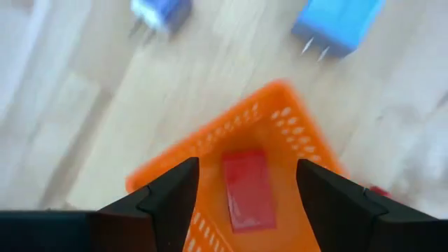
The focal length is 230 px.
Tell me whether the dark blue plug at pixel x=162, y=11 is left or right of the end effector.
left
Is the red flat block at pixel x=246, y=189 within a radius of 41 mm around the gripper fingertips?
No
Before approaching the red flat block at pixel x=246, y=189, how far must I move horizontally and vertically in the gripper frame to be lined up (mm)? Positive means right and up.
5, -43
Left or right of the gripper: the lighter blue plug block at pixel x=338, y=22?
right
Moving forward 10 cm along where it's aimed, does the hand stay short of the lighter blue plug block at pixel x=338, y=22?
No
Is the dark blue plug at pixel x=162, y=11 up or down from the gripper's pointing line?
up
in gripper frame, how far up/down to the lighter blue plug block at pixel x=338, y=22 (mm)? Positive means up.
70
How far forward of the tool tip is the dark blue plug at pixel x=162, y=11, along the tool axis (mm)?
76
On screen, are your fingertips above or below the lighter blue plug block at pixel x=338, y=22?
Below
